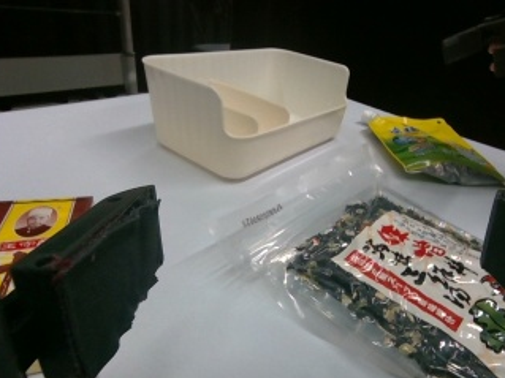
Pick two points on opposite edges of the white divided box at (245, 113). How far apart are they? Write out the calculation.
Physical size ≈ 22.5 cm
Opposite edges: (154, 118), (344, 108)
Size in pixels = √((344 - 154)² + (118 - 108)²) = 190 px
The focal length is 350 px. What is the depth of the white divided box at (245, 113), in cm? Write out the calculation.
Distance from the camera = focal length × physical size / size in pixels = 350 × 22.5 / 190 = 41.4 cm
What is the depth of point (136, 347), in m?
0.18
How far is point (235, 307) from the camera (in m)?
0.21
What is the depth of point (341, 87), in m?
0.46
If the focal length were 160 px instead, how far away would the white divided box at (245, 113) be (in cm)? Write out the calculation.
Distance from the camera = focal length × physical size / size in pixels = 160 × 22.5 / 190 = 18.9 cm
